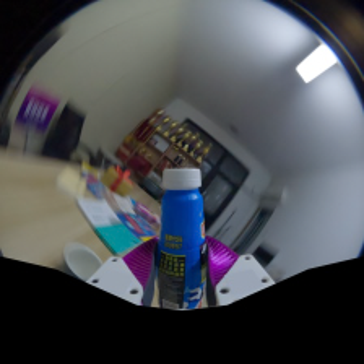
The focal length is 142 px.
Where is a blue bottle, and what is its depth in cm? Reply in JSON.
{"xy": [181, 233], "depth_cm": 10.0}
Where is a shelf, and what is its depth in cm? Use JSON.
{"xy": [163, 143], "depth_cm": 339.0}
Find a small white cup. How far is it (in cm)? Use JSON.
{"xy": [81, 261], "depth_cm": 15.8}
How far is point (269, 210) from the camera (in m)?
3.083
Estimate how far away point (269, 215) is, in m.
2.957
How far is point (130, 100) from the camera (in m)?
2.137
